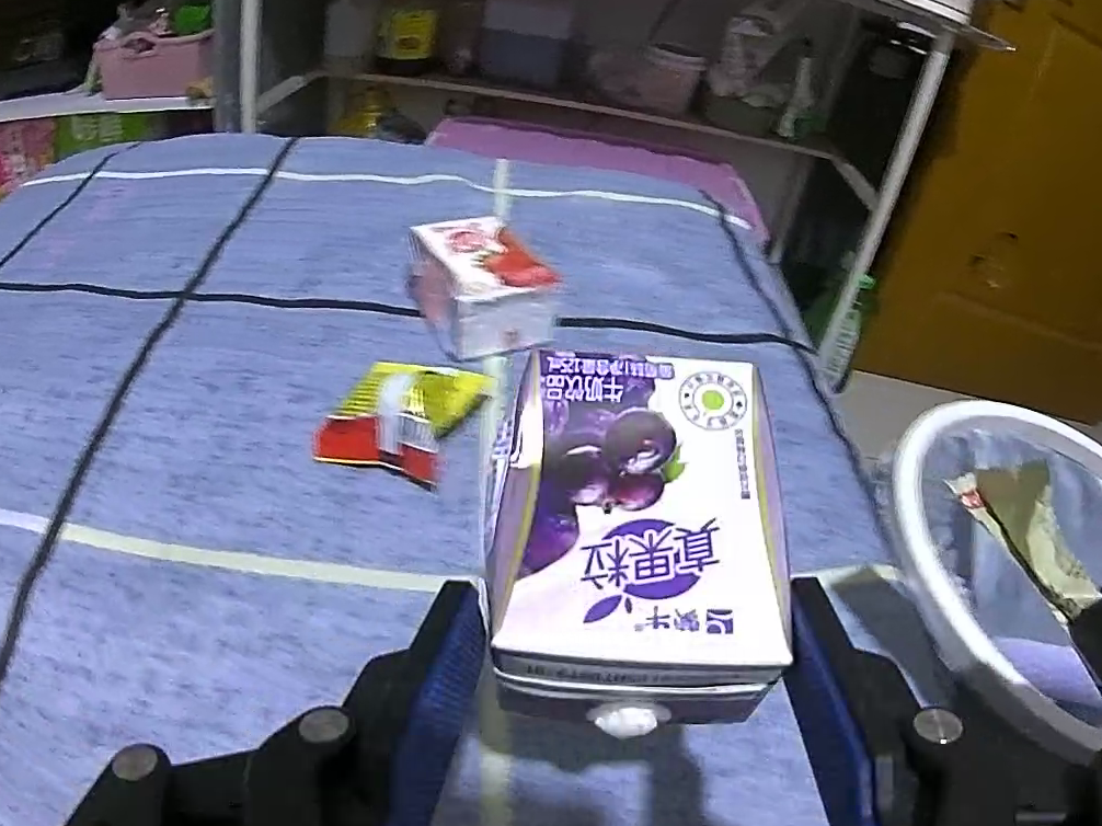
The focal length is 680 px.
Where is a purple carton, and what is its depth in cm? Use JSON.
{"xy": [633, 563], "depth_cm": 11.3}
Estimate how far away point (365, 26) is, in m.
0.993
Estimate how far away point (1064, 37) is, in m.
0.856
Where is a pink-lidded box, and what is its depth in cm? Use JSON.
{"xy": [481, 286], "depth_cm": 29.4}
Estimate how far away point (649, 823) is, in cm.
16.2
